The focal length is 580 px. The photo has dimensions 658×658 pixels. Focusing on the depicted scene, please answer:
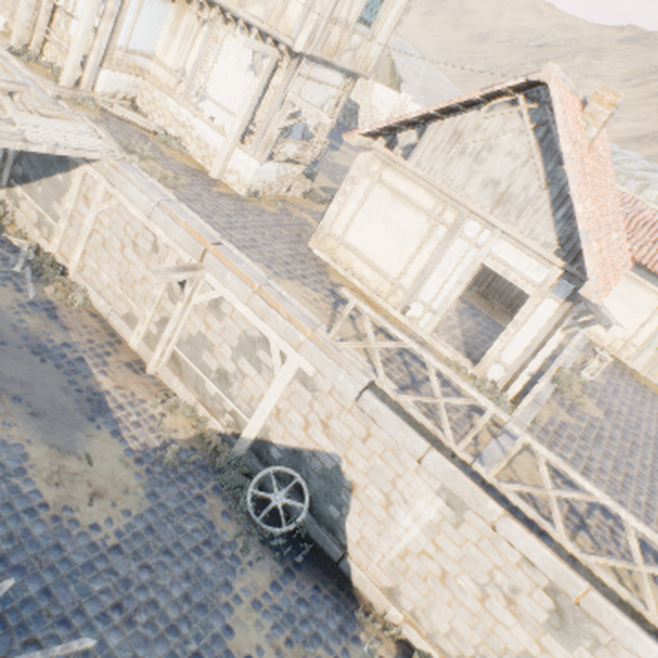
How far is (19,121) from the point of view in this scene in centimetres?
1156

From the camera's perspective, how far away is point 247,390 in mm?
12063

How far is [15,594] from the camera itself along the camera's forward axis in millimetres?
8071

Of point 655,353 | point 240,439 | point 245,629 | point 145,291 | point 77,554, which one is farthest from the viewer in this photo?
point 655,353

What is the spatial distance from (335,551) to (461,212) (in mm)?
7330

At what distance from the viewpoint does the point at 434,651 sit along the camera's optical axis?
10.9m

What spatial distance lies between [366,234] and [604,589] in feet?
26.8

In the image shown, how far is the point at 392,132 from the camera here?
1310cm

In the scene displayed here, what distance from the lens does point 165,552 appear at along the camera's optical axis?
9.85m

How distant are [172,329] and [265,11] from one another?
8174mm

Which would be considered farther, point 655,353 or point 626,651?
point 655,353

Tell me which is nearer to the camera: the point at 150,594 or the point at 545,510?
the point at 150,594

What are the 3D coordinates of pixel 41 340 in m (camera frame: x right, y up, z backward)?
(-6.22, -0.23, -12.04)

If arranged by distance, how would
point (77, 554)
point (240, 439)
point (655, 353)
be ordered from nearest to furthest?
point (77, 554)
point (240, 439)
point (655, 353)

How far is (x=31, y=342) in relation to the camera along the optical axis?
11.9m

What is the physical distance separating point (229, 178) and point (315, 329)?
6.59 m

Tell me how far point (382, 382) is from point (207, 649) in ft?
16.3

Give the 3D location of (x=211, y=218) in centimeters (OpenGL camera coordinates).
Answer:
(-280, 262, -1326)

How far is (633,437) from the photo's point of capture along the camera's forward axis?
1535 centimetres

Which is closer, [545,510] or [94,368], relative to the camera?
[545,510]

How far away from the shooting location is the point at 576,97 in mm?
12930

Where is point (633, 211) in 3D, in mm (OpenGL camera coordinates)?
(10356, 4200, -21203)

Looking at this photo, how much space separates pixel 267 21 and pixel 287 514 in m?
11.4
